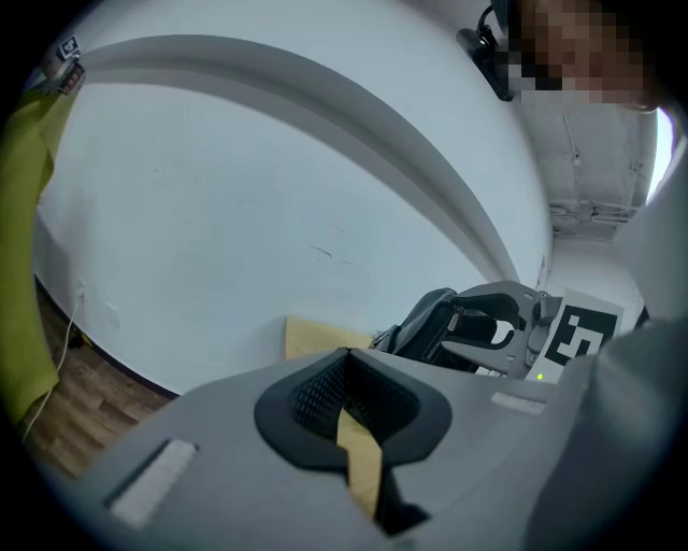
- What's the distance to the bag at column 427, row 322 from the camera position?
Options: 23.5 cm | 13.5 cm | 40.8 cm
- 23.5 cm
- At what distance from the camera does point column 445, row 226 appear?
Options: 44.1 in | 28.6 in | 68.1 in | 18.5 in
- 28.6 in
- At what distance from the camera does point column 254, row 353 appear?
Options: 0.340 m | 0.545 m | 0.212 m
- 0.545 m
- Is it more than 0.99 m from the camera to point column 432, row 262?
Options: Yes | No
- No
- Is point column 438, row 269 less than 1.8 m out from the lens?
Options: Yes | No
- Yes
